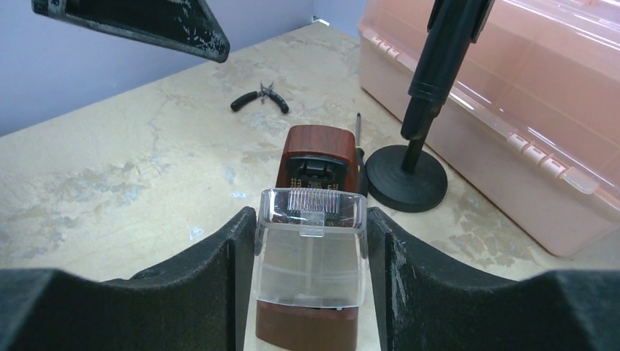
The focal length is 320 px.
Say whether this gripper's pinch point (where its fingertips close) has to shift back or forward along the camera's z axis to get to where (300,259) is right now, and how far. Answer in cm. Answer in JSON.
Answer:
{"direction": "back", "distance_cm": 3.9}

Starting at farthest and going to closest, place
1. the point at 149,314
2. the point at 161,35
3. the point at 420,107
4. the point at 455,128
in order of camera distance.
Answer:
the point at 455,128, the point at 420,107, the point at 161,35, the point at 149,314

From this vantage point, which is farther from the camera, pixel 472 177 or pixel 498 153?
pixel 472 177

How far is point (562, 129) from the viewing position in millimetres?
289

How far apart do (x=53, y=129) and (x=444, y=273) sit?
0.592m

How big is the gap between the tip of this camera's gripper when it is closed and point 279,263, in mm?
40

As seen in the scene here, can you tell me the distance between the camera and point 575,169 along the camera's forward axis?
282 mm

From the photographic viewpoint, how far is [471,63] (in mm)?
347

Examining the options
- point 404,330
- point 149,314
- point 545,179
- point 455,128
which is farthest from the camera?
point 455,128

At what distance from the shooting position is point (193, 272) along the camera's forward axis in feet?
0.245

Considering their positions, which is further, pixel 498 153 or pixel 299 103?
pixel 299 103

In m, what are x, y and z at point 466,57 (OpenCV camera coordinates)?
(0.167, -0.137, 0.351)

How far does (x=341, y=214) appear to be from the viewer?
0.108 meters

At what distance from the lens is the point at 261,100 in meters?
0.531

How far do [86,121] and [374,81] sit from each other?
1.497 feet

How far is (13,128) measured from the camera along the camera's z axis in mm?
500

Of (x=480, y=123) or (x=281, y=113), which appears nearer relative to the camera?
(x=480, y=123)

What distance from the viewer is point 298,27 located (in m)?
0.795

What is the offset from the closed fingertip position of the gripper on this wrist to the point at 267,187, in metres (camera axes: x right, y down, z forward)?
(-0.060, -0.006, 0.259)

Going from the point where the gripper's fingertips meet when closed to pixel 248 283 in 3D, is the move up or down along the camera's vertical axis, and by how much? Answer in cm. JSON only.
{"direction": "down", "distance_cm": 2.5}

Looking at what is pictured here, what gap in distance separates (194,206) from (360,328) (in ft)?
0.773

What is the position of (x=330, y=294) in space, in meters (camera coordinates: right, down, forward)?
(0.005, 0.040, 0.113)

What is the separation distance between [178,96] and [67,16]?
0.432m

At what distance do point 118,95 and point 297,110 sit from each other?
308mm

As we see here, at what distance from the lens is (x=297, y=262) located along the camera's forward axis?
0.365 ft

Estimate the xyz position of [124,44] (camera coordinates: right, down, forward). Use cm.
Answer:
(-33.1, -23.5, 54.3)

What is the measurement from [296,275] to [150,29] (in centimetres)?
14.2
